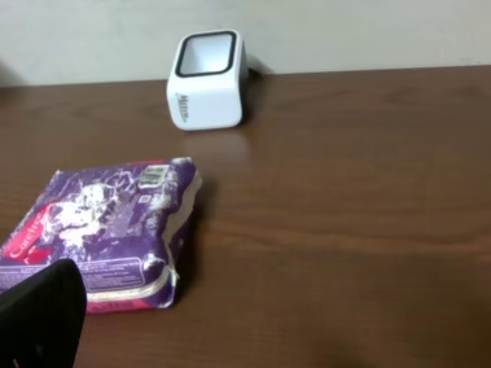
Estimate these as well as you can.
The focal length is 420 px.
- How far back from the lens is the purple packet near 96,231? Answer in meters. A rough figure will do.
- 0.29 m.
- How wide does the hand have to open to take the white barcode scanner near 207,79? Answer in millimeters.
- 91 mm.
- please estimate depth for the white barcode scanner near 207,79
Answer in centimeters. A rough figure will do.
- 49 cm.
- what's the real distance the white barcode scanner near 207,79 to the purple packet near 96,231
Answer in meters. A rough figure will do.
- 0.24 m.
